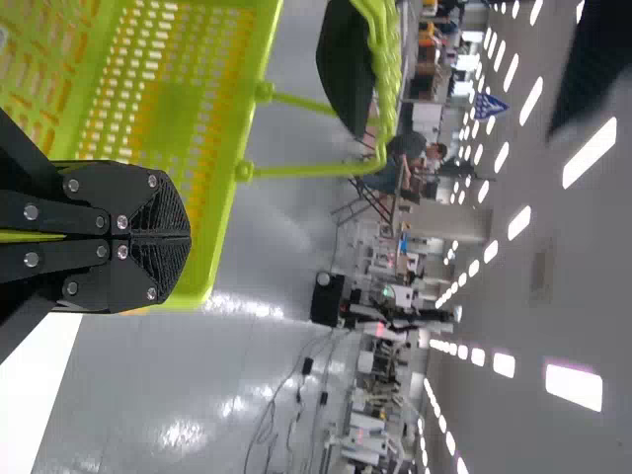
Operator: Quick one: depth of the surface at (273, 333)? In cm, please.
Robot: 328.9 centimeters
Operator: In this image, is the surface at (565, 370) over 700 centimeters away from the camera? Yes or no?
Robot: no
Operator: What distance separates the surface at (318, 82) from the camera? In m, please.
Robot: 3.469 meters
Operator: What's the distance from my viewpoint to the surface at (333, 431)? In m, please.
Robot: 7.177 meters
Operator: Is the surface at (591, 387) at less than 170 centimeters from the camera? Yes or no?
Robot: no
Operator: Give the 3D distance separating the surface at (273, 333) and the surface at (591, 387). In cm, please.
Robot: 280.8 centimeters
